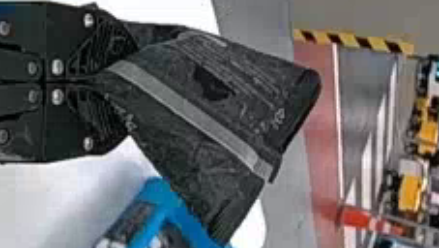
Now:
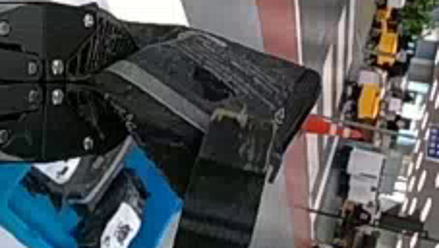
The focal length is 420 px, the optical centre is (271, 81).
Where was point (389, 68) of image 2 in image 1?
[431, 158]
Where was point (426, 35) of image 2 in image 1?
out of view
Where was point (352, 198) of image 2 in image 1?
out of view
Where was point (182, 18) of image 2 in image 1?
hidden
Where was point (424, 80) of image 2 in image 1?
out of view
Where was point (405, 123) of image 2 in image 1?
out of view
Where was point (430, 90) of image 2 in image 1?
out of view
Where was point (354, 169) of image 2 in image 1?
out of view
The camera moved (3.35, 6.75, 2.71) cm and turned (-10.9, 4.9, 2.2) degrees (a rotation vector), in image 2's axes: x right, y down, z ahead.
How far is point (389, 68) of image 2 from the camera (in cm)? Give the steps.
Same point in image 1: (431, 158)
Lens distortion: small
With the camera's turn undone = (431, 158) rotated by (10.9, -4.9, -2.2) degrees = (390, 71)
Parallax in y = 71 − 68 = 3 px, too small to triangulate
Depth ≈ 725.7 cm
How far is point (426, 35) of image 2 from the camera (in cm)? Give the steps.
Same point in image 1: out of view, so can't triangulate
Depth ≈ 692.4 cm
